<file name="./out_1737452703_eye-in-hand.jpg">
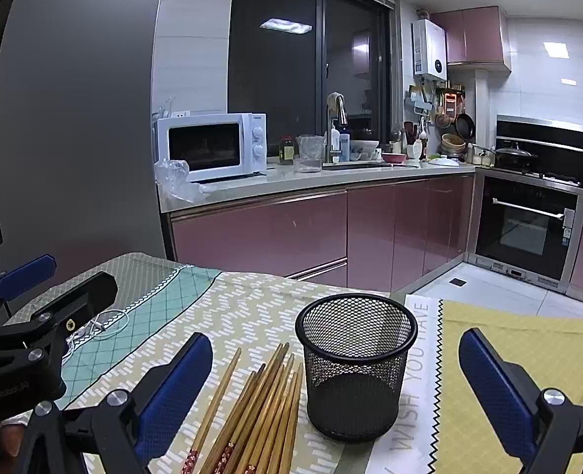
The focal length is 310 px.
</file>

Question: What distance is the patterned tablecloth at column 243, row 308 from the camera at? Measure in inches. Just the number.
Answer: 16.4

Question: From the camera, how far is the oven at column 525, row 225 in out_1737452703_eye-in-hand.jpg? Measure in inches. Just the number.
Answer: 67.6

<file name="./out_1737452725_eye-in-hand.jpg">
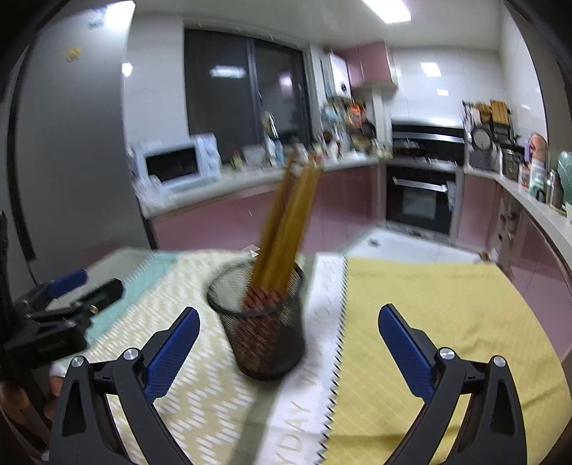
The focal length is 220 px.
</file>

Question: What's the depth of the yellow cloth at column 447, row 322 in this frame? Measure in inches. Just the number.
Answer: 8.4

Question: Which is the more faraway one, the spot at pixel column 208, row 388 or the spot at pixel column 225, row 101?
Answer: spot at pixel column 225, row 101

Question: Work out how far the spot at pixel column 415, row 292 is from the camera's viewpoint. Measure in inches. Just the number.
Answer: 11.0

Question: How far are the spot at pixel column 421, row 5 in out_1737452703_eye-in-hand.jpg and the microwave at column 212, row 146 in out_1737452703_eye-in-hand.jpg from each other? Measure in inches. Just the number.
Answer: 93.4

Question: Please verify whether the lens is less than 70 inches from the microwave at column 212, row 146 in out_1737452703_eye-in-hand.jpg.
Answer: Yep.

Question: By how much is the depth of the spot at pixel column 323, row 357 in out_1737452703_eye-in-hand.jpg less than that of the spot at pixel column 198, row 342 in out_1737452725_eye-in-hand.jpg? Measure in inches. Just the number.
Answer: 2.4

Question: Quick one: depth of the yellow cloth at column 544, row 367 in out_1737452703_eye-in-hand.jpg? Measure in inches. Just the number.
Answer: 8.9

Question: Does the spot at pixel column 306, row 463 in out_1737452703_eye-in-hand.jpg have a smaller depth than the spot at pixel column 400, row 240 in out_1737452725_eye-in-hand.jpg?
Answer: Yep.

